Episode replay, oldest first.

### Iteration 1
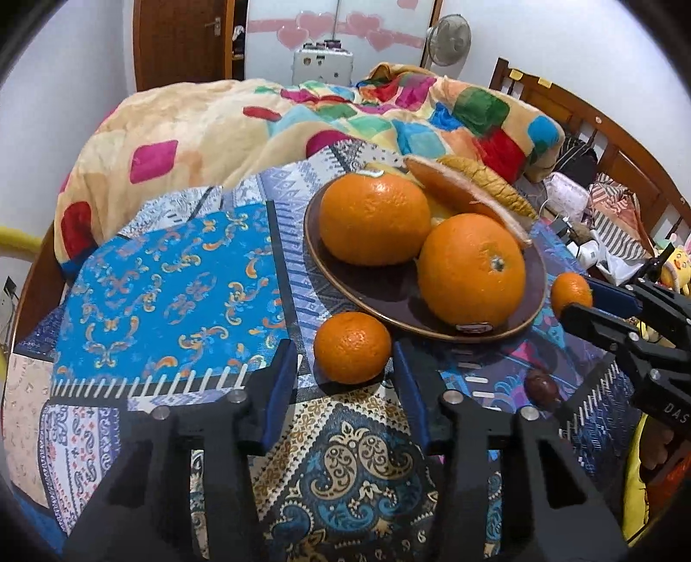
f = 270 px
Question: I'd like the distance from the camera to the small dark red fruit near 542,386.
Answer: 4.6 inches.

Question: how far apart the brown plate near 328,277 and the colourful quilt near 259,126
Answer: 15.5 inches.


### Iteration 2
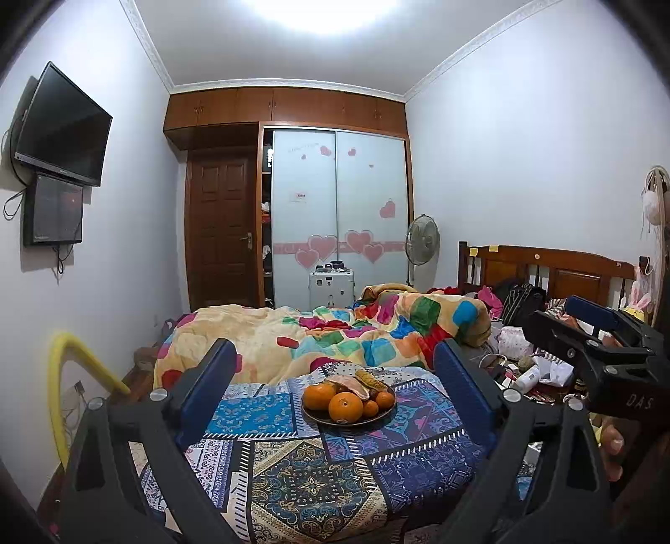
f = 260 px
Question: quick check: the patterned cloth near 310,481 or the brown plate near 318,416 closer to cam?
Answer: The patterned cloth.

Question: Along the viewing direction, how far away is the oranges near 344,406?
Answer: 15.8 inches.

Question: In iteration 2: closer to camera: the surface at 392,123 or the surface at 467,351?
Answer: The surface at 467,351.

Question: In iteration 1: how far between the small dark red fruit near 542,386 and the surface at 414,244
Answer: 4.7 inches.

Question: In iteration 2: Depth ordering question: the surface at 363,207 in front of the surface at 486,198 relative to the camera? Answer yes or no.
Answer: No.

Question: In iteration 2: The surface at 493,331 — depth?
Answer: 43.2 inches.

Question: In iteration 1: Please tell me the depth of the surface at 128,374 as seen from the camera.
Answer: 4.3 inches.

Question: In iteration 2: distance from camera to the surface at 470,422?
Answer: 3.2 inches.

